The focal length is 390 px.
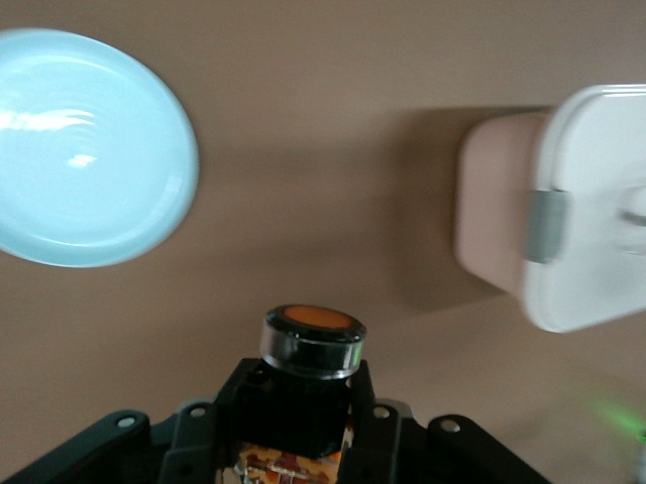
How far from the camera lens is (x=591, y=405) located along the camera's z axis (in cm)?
72.7

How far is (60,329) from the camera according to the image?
357 mm

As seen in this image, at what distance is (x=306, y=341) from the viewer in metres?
0.126

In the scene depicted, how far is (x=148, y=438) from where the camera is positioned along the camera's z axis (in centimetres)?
10.8

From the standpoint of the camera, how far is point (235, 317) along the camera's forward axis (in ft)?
1.371

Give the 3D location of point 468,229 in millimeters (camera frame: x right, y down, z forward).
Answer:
(171, -20, 468)

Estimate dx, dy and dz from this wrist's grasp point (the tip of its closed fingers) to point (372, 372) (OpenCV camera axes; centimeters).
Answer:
(7.1, 10.2, 34.3)

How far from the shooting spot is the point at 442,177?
47.4 cm

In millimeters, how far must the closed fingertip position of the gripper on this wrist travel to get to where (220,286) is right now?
260

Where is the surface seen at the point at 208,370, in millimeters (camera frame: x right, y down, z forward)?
(-127, 134, 421)

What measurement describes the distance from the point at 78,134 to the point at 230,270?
179 mm

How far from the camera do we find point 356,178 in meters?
0.432

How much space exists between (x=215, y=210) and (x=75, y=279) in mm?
140

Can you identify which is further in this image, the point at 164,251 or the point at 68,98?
the point at 164,251

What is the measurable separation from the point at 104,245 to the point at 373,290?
292 millimetres

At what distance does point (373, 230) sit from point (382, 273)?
0.057m

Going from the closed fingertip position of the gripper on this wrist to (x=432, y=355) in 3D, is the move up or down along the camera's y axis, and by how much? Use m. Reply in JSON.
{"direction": "down", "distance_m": 0.089}

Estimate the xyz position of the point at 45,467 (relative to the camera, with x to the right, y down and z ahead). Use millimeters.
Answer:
(-66, 52, 92)

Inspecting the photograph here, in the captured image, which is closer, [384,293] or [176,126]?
[176,126]

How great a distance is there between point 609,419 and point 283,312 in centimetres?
90.1

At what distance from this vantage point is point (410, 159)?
0.451 metres

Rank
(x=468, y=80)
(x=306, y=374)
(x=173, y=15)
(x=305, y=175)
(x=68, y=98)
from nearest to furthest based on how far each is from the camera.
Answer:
1. (x=306, y=374)
2. (x=68, y=98)
3. (x=173, y=15)
4. (x=305, y=175)
5. (x=468, y=80)

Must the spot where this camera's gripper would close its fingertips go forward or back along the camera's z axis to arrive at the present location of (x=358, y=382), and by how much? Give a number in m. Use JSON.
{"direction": "back", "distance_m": 0.026}

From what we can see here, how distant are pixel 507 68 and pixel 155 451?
1.727ft

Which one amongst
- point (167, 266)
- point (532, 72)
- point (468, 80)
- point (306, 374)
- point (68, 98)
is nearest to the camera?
point (306, 374)

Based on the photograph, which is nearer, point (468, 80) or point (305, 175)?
point (305, 175)

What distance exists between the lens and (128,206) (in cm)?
34.5
